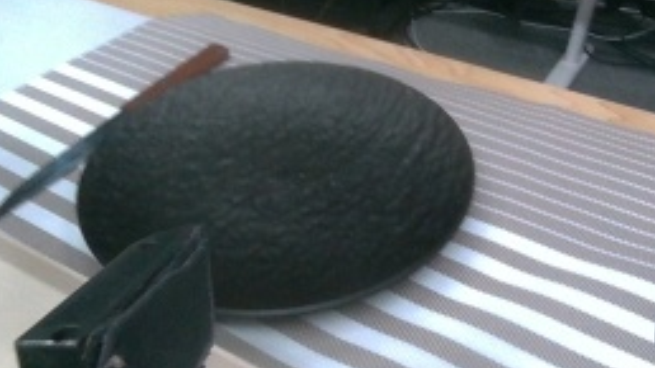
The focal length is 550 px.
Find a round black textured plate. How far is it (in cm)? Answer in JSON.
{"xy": [303, 156], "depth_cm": 32.3}
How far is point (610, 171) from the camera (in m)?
0.335
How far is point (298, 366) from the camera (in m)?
0.236
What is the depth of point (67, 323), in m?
0.063
